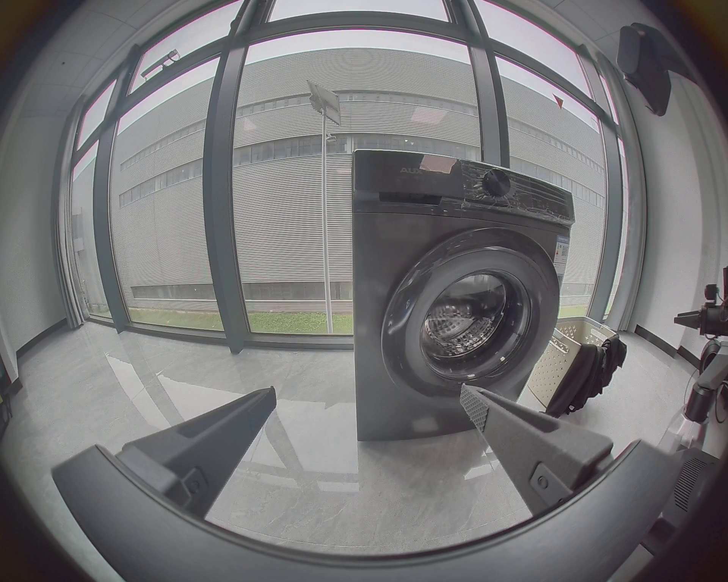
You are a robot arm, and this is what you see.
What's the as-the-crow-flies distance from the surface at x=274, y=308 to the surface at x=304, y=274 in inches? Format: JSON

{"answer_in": 11.8}

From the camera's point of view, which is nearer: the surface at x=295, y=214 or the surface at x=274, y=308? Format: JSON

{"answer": "surface at x=295, y=214"}

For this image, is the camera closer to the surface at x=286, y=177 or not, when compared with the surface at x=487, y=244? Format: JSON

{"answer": false}

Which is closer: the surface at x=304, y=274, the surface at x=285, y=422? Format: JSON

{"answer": "surface at x=285, y=422"}

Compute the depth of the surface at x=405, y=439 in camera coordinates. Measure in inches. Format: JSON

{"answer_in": 22.3}

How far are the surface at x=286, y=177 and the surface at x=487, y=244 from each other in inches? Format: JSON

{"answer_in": 38.4}

